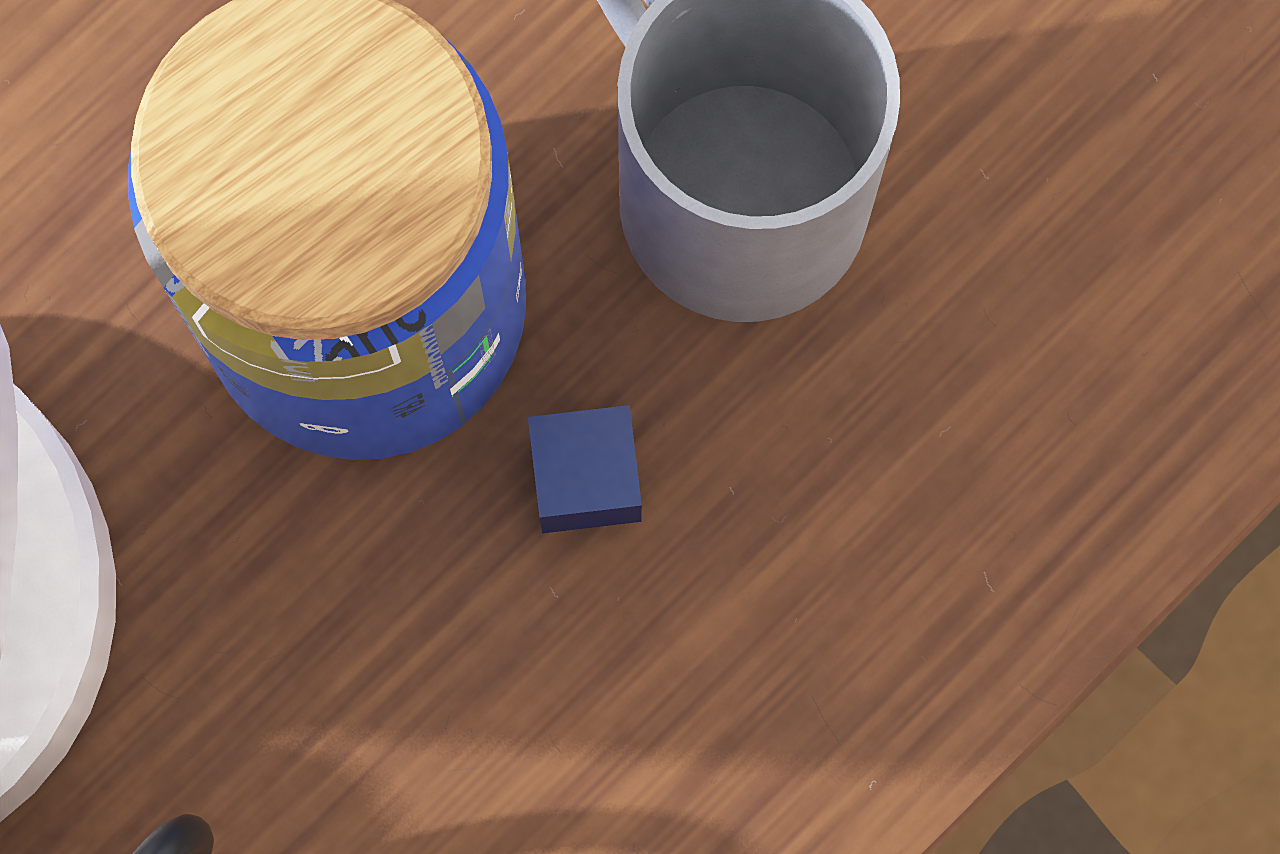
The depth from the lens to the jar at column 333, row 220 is 69 cm.
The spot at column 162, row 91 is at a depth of 70 cm.
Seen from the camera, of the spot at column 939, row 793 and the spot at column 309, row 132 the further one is the spot at column 939, row 793.
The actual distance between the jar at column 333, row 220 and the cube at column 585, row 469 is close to 14 cm.
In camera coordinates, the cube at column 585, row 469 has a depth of 81 cm.
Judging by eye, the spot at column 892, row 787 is 82 cm from the camera.
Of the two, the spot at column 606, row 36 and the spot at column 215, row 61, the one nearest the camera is the spot at column 215, row 61.
